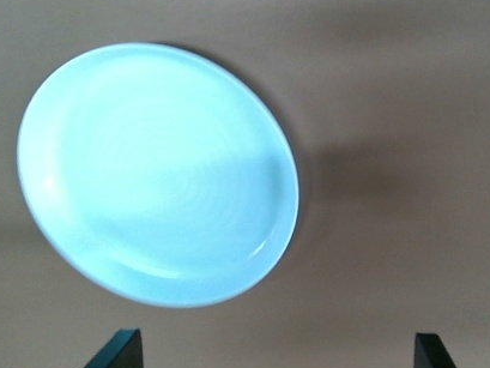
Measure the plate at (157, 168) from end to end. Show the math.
Real size ≈ 18.9 cm
Edge pixels: (55, 71), (262, 278)
Apparent size = √((262 − 55)² + (278 − 71)²) = 293 px
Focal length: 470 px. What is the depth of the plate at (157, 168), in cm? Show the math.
Depth = focal length × real size ÷ apparent size = 470 × 18.9 ÷ 293 = 30.3 cm
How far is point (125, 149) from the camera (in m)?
0.31
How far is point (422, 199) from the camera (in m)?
0.31
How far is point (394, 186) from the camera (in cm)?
30.7
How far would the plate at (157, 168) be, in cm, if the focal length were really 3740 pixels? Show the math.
Depth = focal length × real size ÷ apparent size = 3740 × 18.9 ÷ 293 = 241.2 cm
